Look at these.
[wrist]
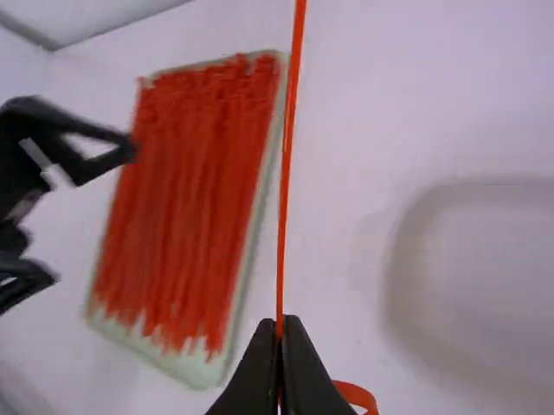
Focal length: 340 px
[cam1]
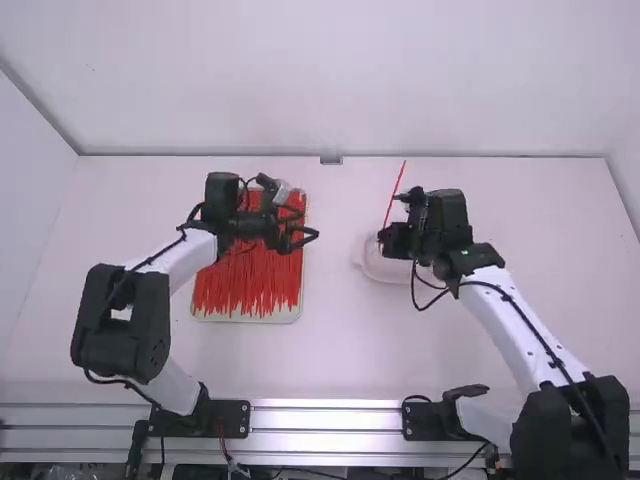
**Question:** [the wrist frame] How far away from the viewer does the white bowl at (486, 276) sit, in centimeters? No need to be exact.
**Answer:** 24 centimetres

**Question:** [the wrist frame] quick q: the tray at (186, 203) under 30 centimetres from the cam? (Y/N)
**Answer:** N

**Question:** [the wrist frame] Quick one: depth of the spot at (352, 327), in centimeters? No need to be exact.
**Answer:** 28 centimetres

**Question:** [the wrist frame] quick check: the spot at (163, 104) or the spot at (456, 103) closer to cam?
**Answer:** The spot at (456, 103)

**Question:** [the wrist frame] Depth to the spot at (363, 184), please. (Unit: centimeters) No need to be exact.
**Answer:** 30 centimetres

